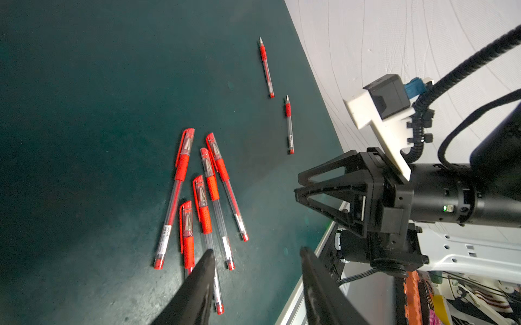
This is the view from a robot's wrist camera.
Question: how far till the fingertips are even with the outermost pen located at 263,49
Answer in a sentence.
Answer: In the pointing direction, the distance still to close between the jaws and the outermost pen located at 263,49 is 0.386 metres.

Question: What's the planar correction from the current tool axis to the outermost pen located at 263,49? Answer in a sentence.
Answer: Aligning the claw with the outermost pen located at 263,49 in gripper coordinates takes 0.012 metres to the right and 0.105 metres up.

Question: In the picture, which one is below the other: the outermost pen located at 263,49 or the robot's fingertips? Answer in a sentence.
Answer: The robot's fingertips appear below the outermost pen located at 263,49 in the picture.

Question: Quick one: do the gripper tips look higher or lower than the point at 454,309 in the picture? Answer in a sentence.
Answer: The gripper tips are higher in the picture.

